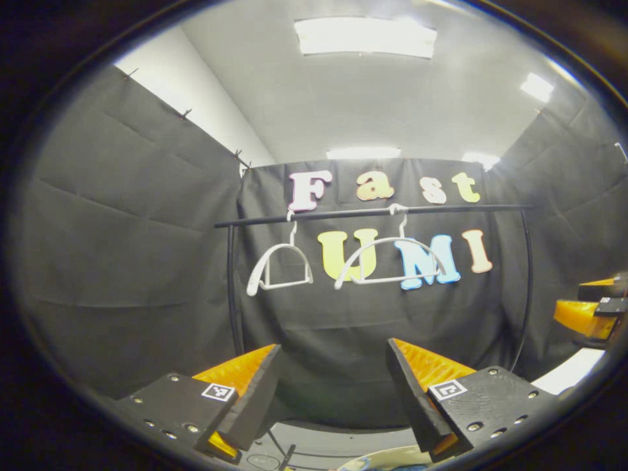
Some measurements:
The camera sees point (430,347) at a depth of 28.8 inches.
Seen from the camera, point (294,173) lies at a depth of 54.5 inches.
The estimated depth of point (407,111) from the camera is 73.0 inches.
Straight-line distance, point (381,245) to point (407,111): 79.2 inches.
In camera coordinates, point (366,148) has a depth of 106.7 inches.
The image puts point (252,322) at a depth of 41.2 inches.
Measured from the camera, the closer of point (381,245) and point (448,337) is point (448,337).
